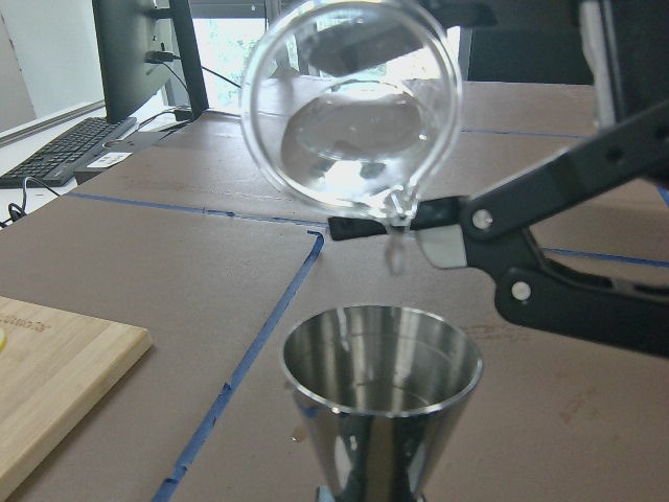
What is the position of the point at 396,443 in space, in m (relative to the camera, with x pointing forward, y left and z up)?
(0.148, -0.019, -0.058)

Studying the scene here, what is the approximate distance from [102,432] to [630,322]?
1.120ft

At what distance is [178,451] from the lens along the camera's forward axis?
0.325 metres

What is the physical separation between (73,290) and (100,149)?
73.4 centimetres

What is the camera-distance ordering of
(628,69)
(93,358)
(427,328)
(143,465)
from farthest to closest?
(93,358)
(143,465)
(427,328)
(628,69)

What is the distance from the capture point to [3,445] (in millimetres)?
311

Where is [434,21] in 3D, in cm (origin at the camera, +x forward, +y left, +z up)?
(11.3, -2.3, 5.4)

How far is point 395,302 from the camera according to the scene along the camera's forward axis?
45.5cm

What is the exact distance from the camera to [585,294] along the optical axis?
113 mm

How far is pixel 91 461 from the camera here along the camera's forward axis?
12.53 inches

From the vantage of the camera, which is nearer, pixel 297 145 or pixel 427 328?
pixel 297 145

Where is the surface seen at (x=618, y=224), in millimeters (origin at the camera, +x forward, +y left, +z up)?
(567, -331, 34)

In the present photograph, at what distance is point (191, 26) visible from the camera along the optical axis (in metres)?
1.029

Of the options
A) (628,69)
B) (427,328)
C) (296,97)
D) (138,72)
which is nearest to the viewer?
(628,69)

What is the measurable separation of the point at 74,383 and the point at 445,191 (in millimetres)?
489

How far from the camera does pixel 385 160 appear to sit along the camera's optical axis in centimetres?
12.6

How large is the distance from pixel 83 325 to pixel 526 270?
395 mm

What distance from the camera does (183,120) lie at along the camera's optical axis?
1.185 meters

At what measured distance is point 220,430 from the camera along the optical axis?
338 mm

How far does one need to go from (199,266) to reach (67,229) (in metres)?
0.208

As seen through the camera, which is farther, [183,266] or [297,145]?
[183,266]

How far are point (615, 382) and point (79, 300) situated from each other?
0.473 metres

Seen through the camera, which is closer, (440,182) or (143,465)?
(143,465)
